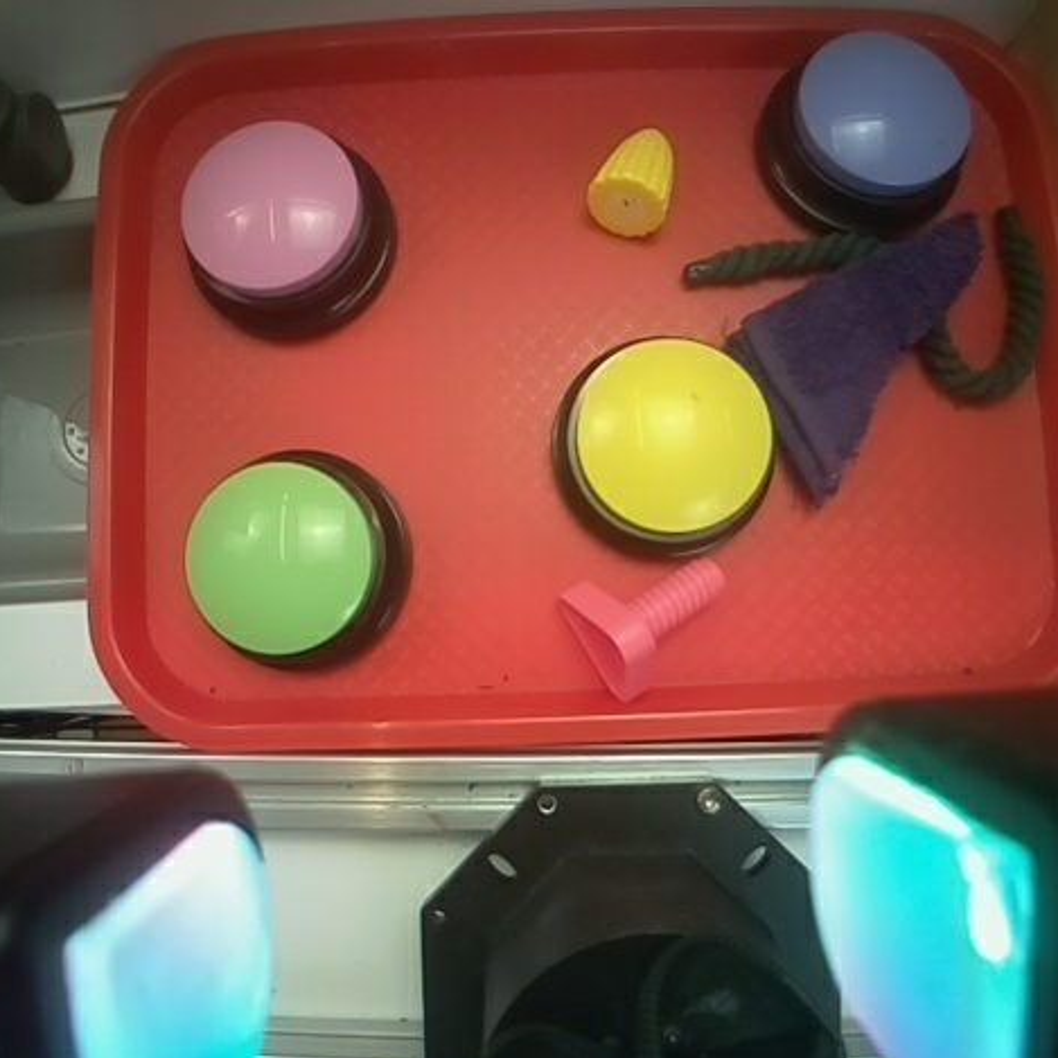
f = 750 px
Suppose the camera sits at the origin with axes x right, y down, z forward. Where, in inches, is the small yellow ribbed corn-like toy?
(1.2, -5.6, 11.3)
